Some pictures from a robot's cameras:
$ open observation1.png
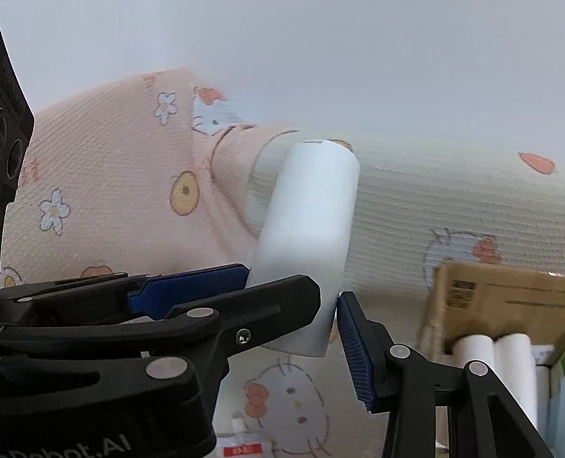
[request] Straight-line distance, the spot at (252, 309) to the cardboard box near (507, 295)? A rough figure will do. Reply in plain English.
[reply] The distance from the spot at (252, 309) to the cardboard box near (507, 295) is 226 millimetres.
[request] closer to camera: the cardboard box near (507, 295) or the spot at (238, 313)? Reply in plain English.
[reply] Measured from the camera, the closer of the cardboard box near (507, 295) and the spot at (238, 313) is the spot at (238, 313).
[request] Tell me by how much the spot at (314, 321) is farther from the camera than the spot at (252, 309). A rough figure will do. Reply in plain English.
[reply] The depth gap between the spot at (252, 309) and the farther spot at (314, 321) is 22 millimetres.
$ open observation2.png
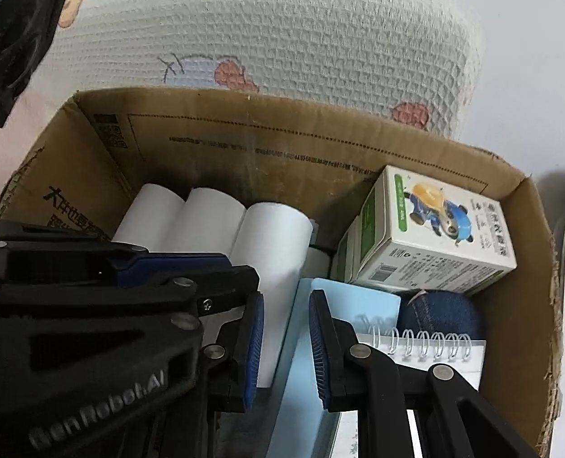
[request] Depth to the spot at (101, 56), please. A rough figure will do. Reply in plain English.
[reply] The spot at (101, 56) sits 204 millimetres from the camera.
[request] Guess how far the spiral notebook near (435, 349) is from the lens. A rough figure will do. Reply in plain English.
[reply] Measured from the camera, the spiral notebook near (435, 349) is 109 millimetres away.
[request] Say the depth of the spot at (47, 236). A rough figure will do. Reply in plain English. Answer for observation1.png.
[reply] From the look of it, the spot at (47, 236) is 267 millimetres from the camera.
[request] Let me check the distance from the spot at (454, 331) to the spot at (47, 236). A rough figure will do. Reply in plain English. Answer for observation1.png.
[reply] As the crow flies, the spot at (454, 331) to the spot at (47, 236) is 481 millimetres.
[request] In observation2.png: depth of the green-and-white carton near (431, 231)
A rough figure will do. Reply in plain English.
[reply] The green-and-white carton near (431, 231) is at a depth of 115 millimetres.
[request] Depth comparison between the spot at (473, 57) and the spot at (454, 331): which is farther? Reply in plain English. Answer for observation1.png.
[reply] For the spot at (473, 57) versus the spot at (454, 331), the deeper object is the spot at (473, 57).
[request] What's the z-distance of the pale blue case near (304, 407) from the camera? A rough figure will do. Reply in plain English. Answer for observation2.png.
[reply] Seen from the camera, the pale blue case near (304, 407) lies at a depth of 114 millimetres.
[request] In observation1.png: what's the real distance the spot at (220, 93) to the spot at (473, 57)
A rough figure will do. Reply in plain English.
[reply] The straight-line distance between the spot at (220, 93) and the spot at (473, 57) is 412 millimetres.
